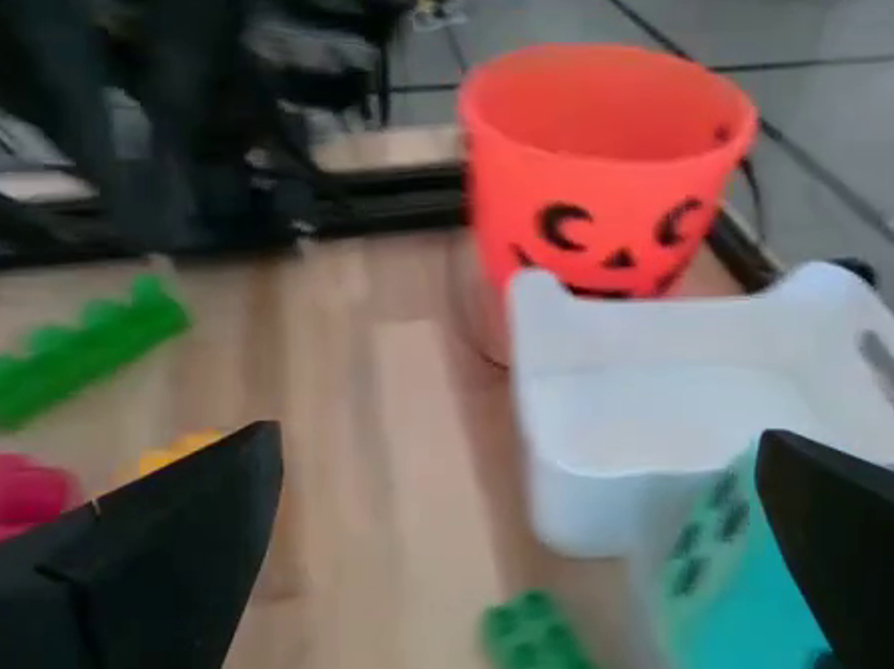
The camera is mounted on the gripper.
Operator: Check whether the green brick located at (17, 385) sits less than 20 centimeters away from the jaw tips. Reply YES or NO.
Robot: NO.
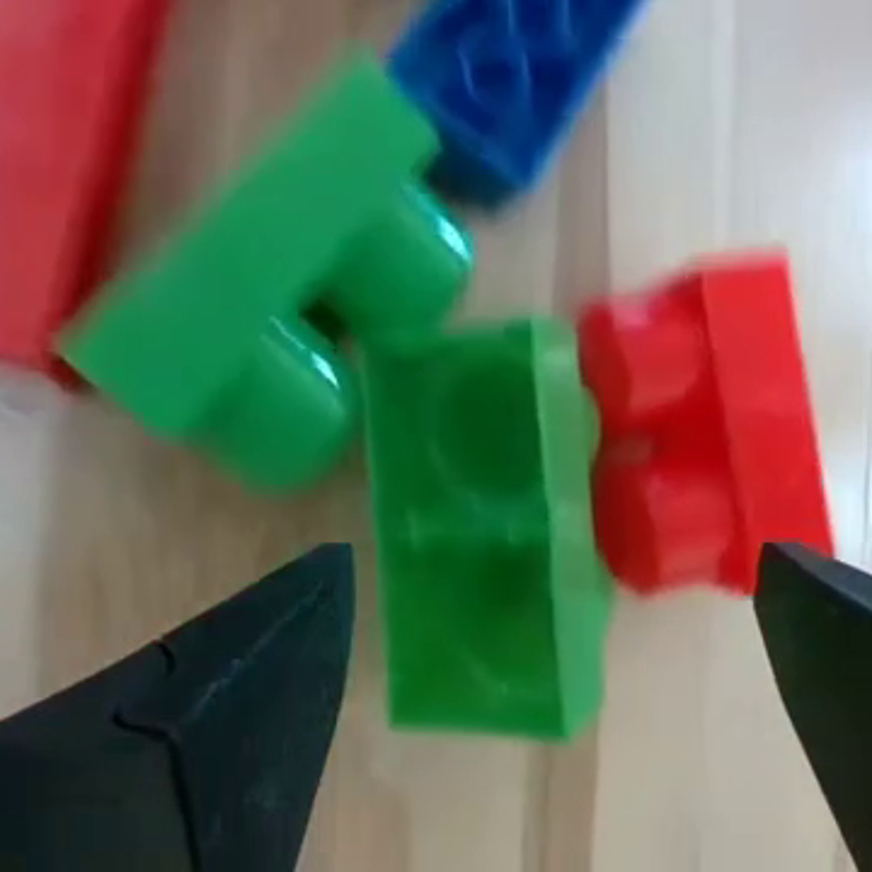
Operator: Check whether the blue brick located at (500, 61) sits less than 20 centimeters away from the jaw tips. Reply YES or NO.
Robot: YES.
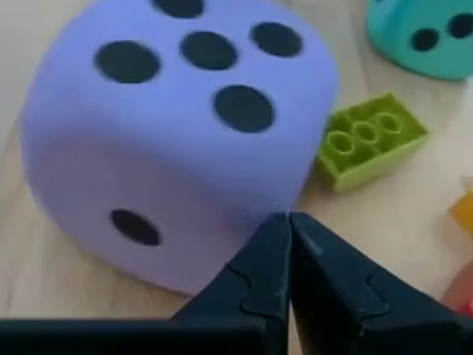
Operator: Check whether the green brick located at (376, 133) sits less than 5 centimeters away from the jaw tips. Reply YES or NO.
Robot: NO.
